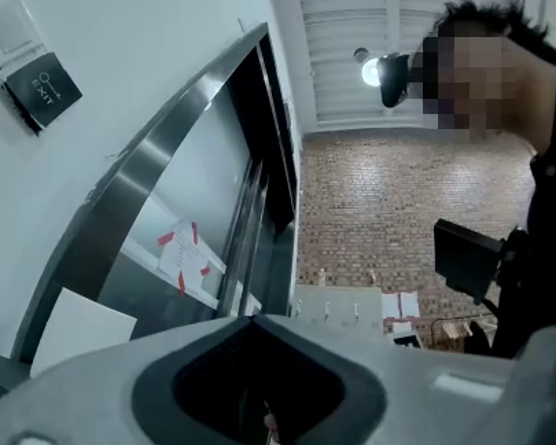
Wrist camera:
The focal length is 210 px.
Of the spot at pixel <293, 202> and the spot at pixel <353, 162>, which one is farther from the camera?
the spot at pixel <353, 162>
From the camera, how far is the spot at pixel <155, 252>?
0.62 meters
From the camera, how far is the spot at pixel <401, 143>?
4.12 meters
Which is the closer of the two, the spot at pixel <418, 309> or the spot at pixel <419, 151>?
the spot at pixel <418, 309>
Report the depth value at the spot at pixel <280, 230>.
2.50 meters
